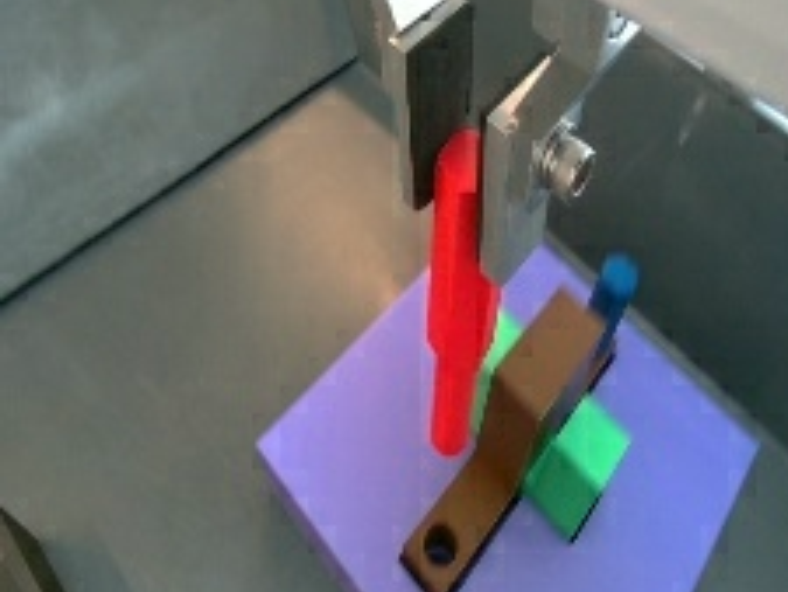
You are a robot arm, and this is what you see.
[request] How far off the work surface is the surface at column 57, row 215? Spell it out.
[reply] Twenty-two millimetres.
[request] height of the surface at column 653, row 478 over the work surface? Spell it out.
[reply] Fifty-four millimetres.
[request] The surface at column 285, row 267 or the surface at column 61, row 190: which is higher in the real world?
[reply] The surface at column 61, row 190.
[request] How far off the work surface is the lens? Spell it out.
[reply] Three hundred fifty-nine millimetres.
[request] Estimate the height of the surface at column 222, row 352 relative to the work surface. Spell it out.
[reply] Zero millimetres.
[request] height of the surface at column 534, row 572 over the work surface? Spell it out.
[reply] Fifty-three millimetres.
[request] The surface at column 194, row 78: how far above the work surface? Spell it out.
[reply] Forty-one millimetres.
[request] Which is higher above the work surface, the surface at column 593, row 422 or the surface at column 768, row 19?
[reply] The surface at column 768, row 19.
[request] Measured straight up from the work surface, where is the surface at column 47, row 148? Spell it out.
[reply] Forty-seven millimetres.
